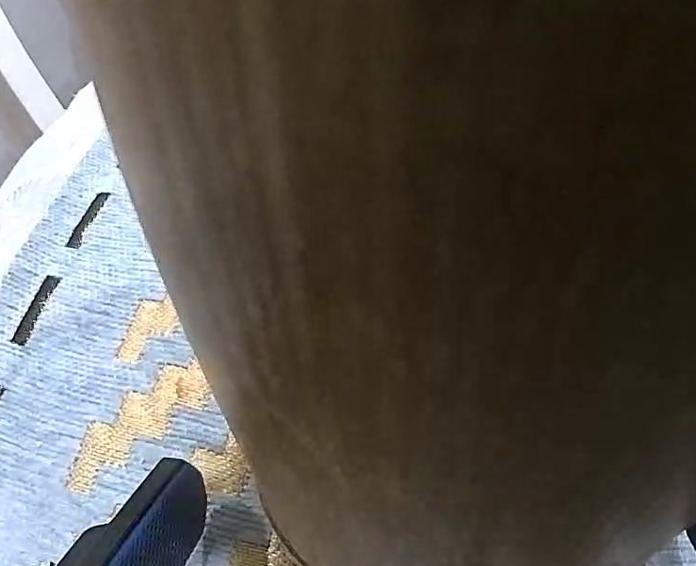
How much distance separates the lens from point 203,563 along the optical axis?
114 millimetres

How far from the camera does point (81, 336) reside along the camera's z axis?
156 mm

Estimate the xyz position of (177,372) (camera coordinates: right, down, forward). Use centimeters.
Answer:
(-4.6, 2.3, 14.9)

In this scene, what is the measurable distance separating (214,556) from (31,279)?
111 mm

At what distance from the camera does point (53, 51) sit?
0.321 metres

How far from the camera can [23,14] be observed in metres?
0.296

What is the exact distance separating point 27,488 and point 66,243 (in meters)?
0.087

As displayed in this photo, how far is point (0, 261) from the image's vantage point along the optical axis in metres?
0.178

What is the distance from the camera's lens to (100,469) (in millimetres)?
130

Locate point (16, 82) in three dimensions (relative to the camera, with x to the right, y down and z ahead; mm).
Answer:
(-204, -119, 293)

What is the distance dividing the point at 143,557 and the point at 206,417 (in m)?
0.053

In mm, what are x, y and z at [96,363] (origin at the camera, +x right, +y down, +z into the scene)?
(-71, 22, 151)

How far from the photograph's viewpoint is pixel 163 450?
0.133 metres

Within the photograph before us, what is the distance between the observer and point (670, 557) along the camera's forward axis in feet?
0.349

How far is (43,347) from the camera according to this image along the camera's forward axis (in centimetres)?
15.4
